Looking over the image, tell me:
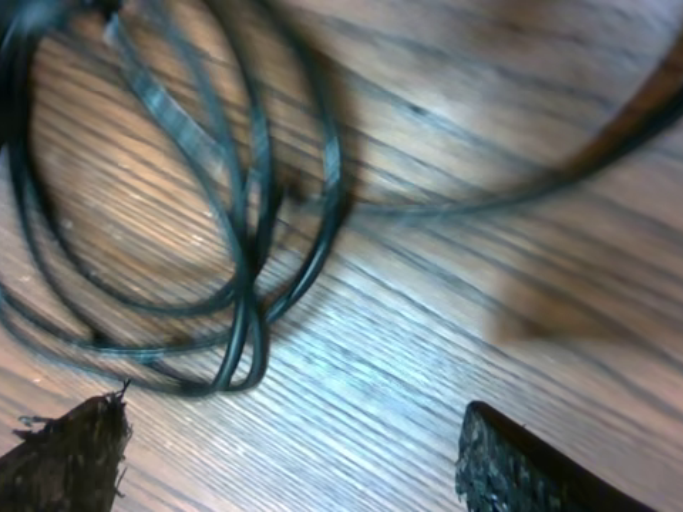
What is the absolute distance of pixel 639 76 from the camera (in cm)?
8.9

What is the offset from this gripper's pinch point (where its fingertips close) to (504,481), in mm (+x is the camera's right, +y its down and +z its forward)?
(37, 3, -15)

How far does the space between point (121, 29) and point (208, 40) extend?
0.028 metres

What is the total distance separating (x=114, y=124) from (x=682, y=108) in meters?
0.134

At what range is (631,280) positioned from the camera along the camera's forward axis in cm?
10.1

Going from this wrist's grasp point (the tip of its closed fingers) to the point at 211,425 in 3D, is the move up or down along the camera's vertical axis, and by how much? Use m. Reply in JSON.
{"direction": "down", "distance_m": 0.025}

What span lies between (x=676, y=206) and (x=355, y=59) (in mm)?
70

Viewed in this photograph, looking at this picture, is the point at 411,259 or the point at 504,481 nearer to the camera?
the point at 504,481

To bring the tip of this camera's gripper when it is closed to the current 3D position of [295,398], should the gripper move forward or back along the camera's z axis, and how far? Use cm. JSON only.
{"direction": "forward", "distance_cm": 4.7}

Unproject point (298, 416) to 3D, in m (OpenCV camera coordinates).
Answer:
(-0.014, 0.050, 0.144)

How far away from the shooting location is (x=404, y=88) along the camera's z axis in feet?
0.333

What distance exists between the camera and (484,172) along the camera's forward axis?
0.102 metres

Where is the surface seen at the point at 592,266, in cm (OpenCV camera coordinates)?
(5.2, 0.2, 10.2)

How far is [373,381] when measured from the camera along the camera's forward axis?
130mm

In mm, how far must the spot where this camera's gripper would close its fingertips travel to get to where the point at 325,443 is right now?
55

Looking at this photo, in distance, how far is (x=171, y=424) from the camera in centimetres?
16.5

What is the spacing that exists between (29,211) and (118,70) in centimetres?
6.8

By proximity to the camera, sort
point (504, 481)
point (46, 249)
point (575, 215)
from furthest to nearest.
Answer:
point (46, 249)
point (575, 215)
point (504, 481)

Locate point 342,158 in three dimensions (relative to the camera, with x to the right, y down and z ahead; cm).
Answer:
(0.0, -2.3, 11.1)

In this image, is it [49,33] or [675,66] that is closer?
[675,66]

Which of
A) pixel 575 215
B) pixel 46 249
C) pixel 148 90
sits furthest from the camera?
pixel 46 249

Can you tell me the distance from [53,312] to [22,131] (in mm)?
68

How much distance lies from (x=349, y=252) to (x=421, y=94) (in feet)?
0.135

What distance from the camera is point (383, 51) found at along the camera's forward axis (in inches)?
3.95

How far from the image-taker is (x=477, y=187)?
0.341 ft

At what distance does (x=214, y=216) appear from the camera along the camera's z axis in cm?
12.9

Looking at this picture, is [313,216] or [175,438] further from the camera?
[175,438]
